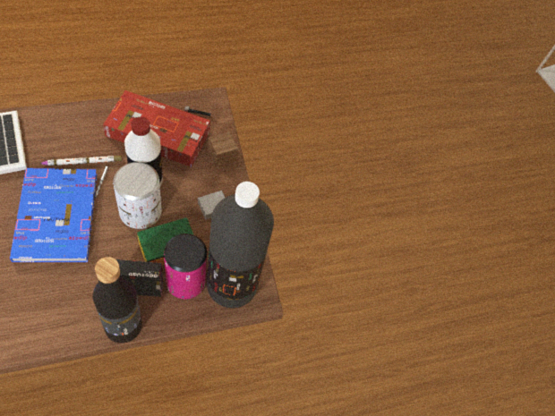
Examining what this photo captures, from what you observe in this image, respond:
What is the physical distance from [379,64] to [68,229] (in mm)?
1618

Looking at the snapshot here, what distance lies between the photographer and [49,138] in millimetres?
1139

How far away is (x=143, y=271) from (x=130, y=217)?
0.128 meters

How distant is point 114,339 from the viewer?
955mm

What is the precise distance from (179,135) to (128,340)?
392mm

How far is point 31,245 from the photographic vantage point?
3.321 ft

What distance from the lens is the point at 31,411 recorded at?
5.128 ft

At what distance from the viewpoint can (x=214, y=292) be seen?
0.990m

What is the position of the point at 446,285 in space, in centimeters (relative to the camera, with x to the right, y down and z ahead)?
(53.4, 24.7, 189.5)

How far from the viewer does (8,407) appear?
1.560 m

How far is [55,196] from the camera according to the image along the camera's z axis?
3.488 ft

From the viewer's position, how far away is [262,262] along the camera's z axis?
2.986ft

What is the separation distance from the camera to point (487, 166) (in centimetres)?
215.4

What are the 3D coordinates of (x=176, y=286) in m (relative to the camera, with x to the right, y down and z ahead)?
(-0.162, 0.127, 0.970)

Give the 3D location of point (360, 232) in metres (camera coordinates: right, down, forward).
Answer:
(0.270, 0.079, 1.952)

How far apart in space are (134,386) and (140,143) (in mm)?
879
